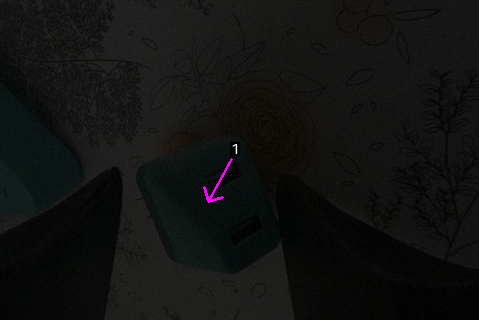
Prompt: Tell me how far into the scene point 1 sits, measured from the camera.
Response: approximately 13.8 centimetres

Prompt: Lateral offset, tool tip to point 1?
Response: right by 0.3 centimetres

